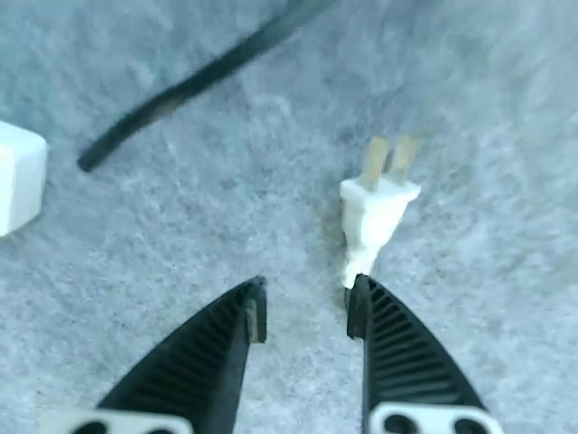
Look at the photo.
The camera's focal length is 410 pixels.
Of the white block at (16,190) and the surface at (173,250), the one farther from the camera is the surface at (173,250).
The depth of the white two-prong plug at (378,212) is 13 cm.
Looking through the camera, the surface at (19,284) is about 15 cm away.
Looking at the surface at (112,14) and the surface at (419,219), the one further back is the surface at (419,219).
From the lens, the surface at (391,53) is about 12 cm away.
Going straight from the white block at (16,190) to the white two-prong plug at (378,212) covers 11 cm.
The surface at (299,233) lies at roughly 14 cm from the camera.
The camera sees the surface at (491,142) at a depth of 13 cm.
